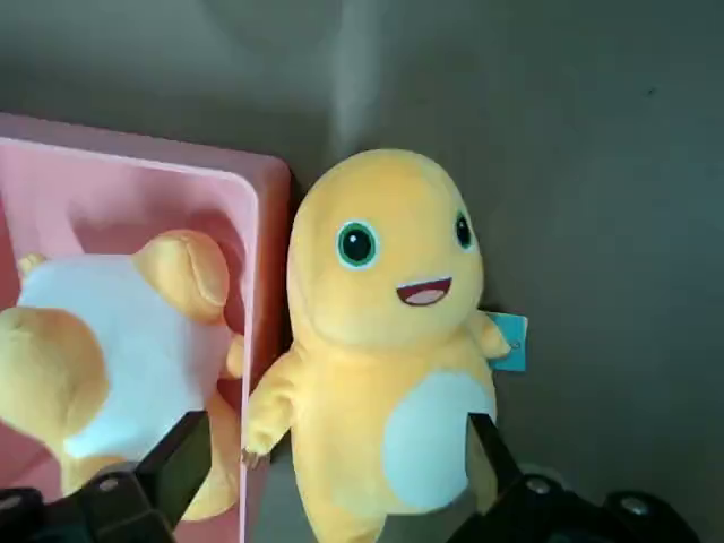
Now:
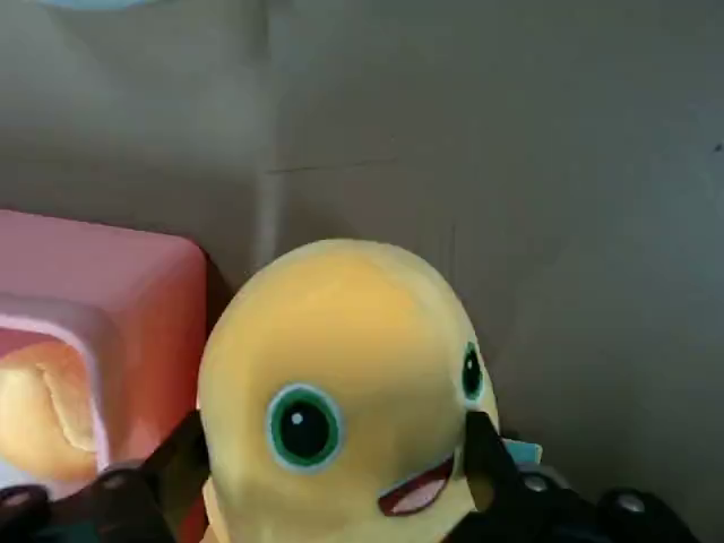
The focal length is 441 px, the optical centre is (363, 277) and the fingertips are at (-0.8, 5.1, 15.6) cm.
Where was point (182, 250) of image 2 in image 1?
[278, 163]
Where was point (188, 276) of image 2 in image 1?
[281, 179]
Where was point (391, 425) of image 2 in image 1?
[407, 246]
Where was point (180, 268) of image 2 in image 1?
[277, 172]
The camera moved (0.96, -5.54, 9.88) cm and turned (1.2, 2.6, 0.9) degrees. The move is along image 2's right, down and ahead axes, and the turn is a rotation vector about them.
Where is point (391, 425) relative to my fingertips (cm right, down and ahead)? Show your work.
Match in image 1: (407, 246)
Lens distortion: small
Corrected for the turn = (407, 246) rotated by (-1.2, -2.6, -0.9) degrees = (386, 255)
Parallax in y = 255 - 425 = -170 px
Pixels from centre = 255 - 277 = -22 px
Depth = (focal length · move down - pixels from centre · move ahead) / parallax = (441 · (-5.54) - (-22) · 9.88) / (-170) = (-2443.14 - (-217.36)) / (-170) = -2225.78 / (-170) = 13.1 cm
Right of the camera = (x - centre x) · depth / focal length = (391 - 363) · 13.1 / 441 = 0.8 cm
Down from the camera = (y - centre y) · depth / focal length = (425 - 277) · 13.1 / 441 = 4.4 cm
From the fingertips = (right, down, depth) - fingertips = (0.8, 4.4, 13.1) - (-0.8, 5.1, 15.6) = (1.6, -0.7, -2.5) cm
Is that point where the fingertips would close? yes
